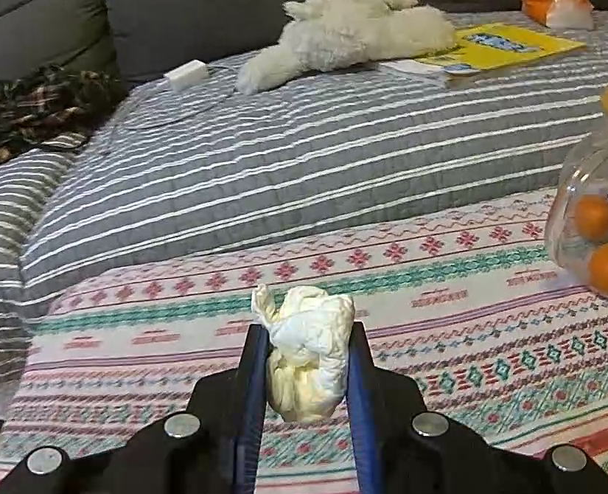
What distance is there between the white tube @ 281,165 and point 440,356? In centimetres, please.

no white tube in view

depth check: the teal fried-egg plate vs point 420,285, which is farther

not in view

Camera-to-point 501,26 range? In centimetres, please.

59.6 centimetres

